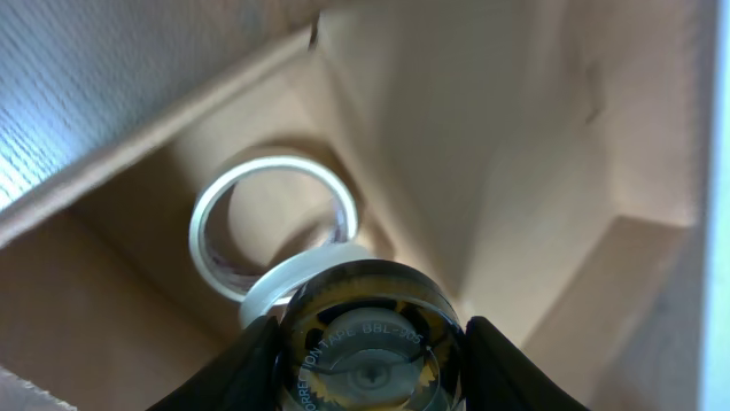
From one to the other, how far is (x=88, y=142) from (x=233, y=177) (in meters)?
0.071

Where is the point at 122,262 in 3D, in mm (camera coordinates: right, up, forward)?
(-131, -31, 201)

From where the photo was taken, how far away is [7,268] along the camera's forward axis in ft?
0.430

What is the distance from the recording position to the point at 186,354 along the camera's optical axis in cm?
20.4

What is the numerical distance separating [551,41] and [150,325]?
29.9cm

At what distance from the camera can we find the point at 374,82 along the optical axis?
0.715 feet

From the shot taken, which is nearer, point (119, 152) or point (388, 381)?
point (388, 381)

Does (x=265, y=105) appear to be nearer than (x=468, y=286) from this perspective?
Yes

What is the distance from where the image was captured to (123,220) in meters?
0.197

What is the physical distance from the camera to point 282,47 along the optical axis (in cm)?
19.5

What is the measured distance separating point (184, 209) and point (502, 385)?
0.191m

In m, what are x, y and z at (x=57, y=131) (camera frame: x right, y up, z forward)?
(-0.145, 0.035, 0.175)

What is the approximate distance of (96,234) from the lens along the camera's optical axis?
19.3 centimetres

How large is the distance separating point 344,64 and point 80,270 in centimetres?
16.4

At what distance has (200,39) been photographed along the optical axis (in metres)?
0.181

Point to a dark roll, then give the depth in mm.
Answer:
(371, 333), 79 mm

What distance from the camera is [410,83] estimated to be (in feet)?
0.741

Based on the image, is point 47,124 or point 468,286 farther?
point 468,286
